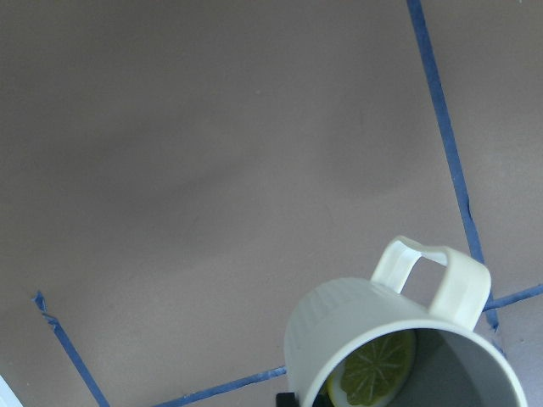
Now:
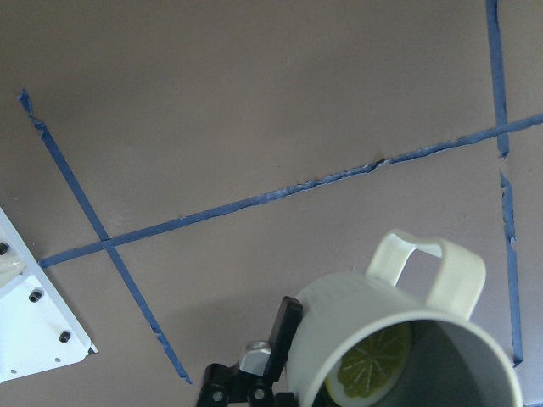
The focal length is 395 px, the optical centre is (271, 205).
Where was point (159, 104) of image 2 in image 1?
[164, 299]
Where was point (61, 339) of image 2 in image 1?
out of view
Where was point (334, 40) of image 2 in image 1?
[323, 240]
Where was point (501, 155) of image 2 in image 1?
[492, 327]
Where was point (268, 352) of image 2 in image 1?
out of view
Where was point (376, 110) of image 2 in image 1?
hidden
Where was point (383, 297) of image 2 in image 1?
moved
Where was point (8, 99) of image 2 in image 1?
[23, 300]
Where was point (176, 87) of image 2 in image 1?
[179, 284]
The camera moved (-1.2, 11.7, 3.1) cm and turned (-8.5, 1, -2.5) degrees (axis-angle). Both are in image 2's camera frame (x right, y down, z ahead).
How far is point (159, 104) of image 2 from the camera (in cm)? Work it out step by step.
Same point in image 1: (164, 299)
Lens distortion: small
Without the rotation = (164, 299) rotated by (8.5, -1, 2.5) degrees = (156, 234)
Parallax in y = 234 - 104 = 130 px
Pixels from centre = 234 - 205 = 29 px
Depth = (focal length * move down - pixels from centre * move ahead) / parallax = (395 * 11.7 - 29 * 3.1) / 130 = (4621.5 - 89.9) / 130 = 4531.6 / 130 = 34.9 cm
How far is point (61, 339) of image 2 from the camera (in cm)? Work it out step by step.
Same point in image 1: out of view, so can't triangulate
Depth by eye ~ 44.1 cm
